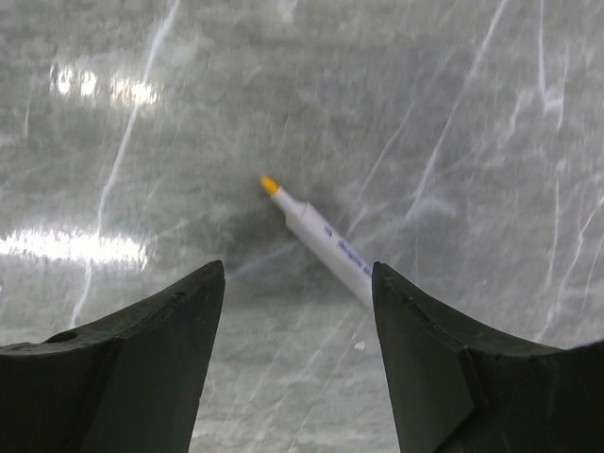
| gripper lateral delta to the yellow-orange pen cap | 1.0 cm to the left |
| forward distance from fingertips along the approach axis to the yellow-orange pen cap | 2.3 cm |
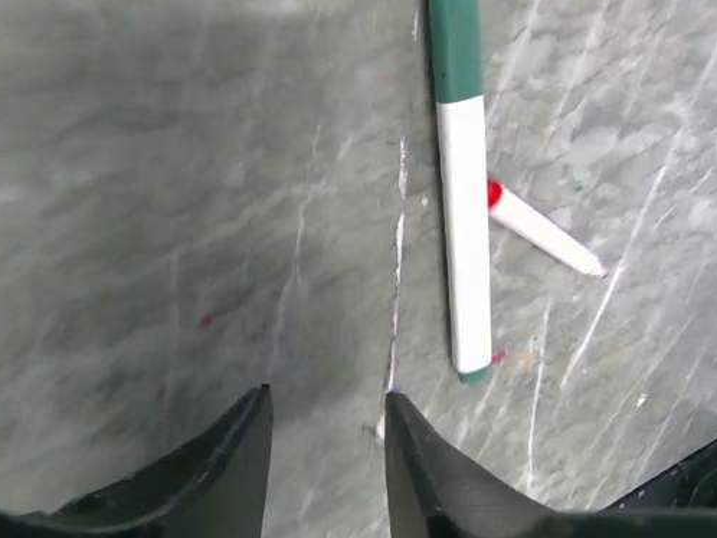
| gripper lateral delta to the red cap | 4.9 cm to the right |
| forward distance from fingertips along the approach axis to the red cap | 6.4 cm |
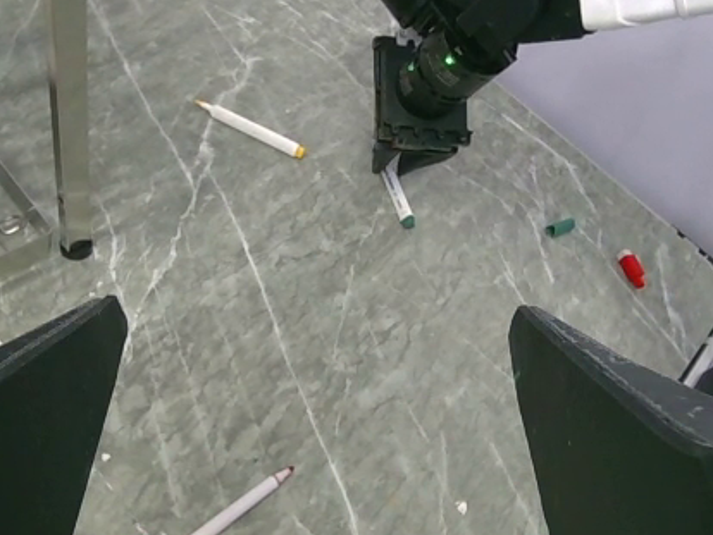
| gripper lateral delta to the white pen at (272, 482) | 4.0 cm to the left |
| forward distance from fingertips along the approach axis to the white pen at (272, 482) | 7.4 cm |
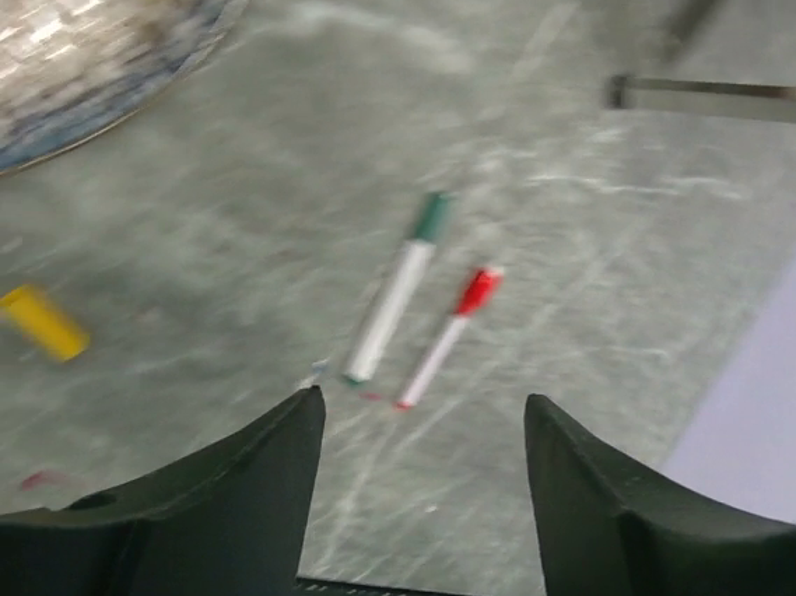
| gripper lateral delta to the red-capped pen | 3.2 cm to the right |
| forward distance from fingertips along the approach axis to the red-capped pen | 17.6 cm |
